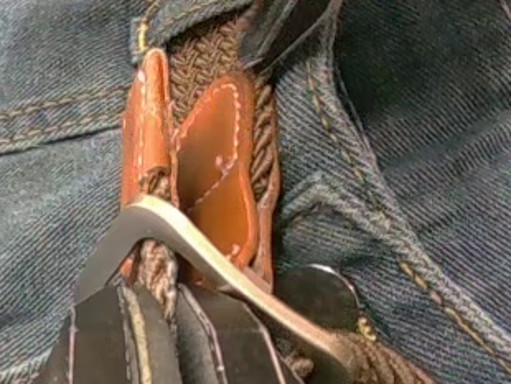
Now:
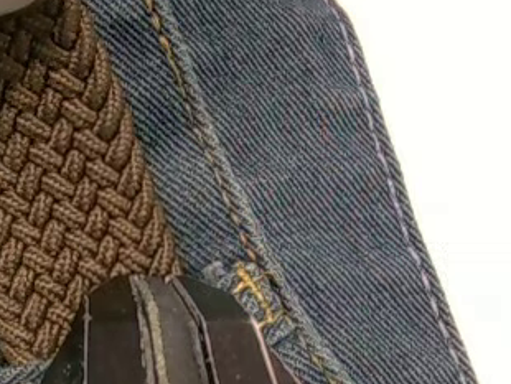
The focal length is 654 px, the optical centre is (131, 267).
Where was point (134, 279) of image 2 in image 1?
on the gripper
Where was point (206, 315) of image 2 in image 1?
on the gripper
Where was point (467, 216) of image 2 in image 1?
out of view
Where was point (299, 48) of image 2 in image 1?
out of view
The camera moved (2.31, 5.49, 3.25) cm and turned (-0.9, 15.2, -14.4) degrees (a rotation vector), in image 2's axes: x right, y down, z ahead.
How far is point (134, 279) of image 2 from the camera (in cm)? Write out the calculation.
Match in image 1: it moves with the camera, so can't triangulate
Depth ≈ 8.6 cm
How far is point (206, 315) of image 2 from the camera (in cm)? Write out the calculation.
Match in image 1: it moves with the camera, so can't triangulate
Depth ≈ 7.6 cm
